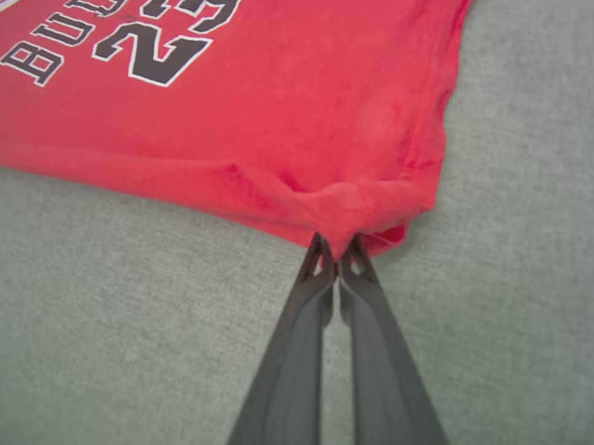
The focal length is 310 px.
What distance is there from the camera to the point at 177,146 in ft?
0.545

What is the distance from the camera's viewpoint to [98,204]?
0.176 meters

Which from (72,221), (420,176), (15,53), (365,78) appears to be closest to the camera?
(420,176)

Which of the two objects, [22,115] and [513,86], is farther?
[22,115]

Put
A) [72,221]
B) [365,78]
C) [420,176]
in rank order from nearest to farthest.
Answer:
[420,176] → [365,78] → [72,221]

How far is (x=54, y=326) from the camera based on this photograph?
16.7cm

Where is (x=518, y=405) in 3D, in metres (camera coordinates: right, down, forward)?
(0.083, 0.070, 0.104)

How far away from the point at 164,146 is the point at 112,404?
0.420 feet

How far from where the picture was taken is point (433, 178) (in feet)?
0.432

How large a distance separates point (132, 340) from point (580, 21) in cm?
30.0

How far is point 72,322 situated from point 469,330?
0.190 m

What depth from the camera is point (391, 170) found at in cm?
13.5

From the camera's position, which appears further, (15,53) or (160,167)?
(15,53)

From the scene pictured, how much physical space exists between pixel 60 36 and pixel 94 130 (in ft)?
0.350

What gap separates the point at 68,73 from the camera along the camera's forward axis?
0.208 metres

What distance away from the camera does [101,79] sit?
19.9 centimetres

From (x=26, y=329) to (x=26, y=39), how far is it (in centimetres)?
21.1

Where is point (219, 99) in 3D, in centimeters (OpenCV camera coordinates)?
(-4.3, -6.8, 17.2)

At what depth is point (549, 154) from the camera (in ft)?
0.417

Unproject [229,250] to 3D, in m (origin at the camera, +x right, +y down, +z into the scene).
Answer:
(-0.032, 0.013, 0.148)

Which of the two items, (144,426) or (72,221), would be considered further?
(72,221)

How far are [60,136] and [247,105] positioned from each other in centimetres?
11.4

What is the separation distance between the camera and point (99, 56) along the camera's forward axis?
0.208m
